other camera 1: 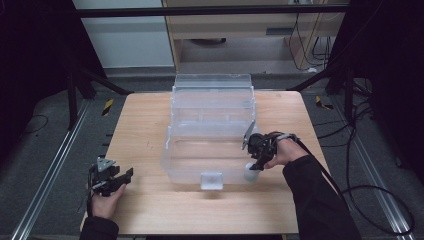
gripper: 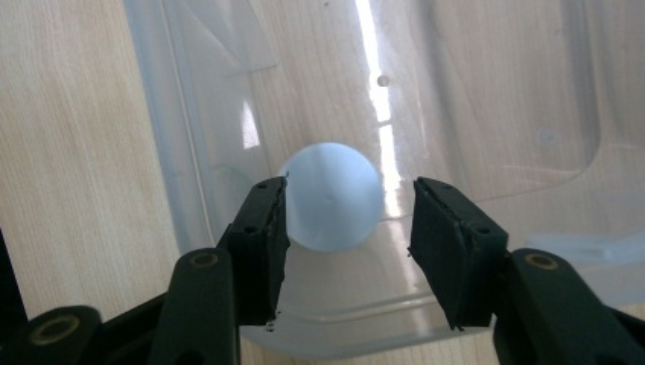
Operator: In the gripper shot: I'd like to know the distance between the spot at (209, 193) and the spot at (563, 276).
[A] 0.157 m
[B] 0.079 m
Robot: A
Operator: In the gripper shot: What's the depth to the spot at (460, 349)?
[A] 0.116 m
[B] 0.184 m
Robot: B
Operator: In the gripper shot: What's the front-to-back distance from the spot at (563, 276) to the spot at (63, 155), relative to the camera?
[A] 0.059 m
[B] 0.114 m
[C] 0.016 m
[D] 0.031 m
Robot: B
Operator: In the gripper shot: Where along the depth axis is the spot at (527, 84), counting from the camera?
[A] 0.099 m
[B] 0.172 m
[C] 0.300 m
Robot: B
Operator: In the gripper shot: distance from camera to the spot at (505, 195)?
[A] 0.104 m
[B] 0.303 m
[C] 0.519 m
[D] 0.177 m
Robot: D
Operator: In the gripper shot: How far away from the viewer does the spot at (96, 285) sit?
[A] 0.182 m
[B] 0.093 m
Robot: A
